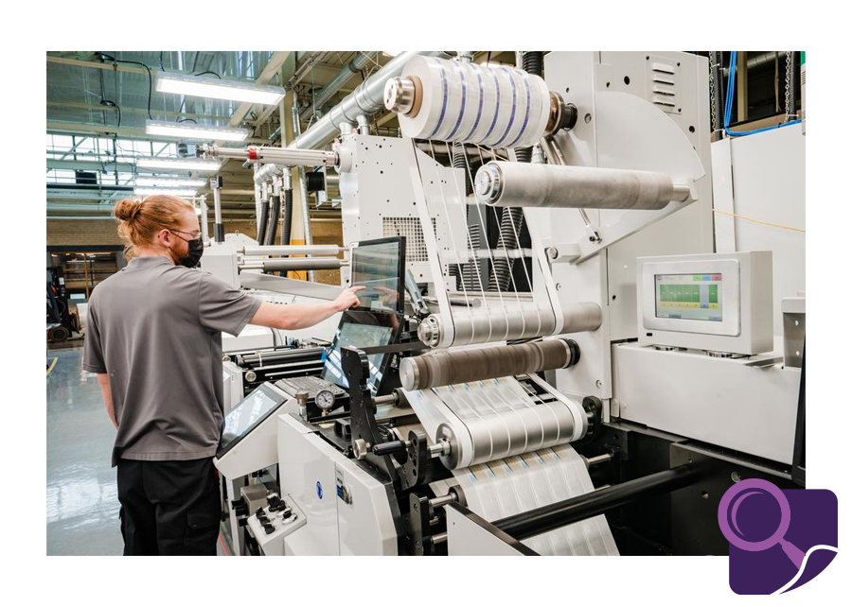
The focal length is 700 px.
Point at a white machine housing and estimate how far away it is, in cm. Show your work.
Pixel: (624, 139)
Endpoints: (607, 420), (647, 51)
Span in pixels = √((647 - 607)² + (420 - 51)²) = 371 px
True span ≈ 111.6 cm
Depth = focal length · true span / span in pixels = 700 · 111.6 / 371 = 210.6 cm
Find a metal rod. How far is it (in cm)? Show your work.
Pixel: (595, 503)
Endpoints: (497, 528), (703, 469)
Span in pixels = √((703 - 497)² + (528 - 469)²) = 214 px
True span ≈ 53.9 cm
Depth = focal length · true span / span in pixels = 700 · 53.9 / 214 = 176.3 cm
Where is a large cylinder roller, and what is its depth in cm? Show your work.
Pixel: (575, 187)
Endpoints: (474, 183), (688, 193)
Span in pixels = √((688 - 474)² + (193 - 183)²) = 214 px
True span ≈ 49.9 cm
Depth = focal length · true span / span in pixels = 700 · 49.9 / 214 = 163.2 cm
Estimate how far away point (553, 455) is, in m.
2.052
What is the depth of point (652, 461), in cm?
199.7
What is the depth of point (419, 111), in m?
1.802
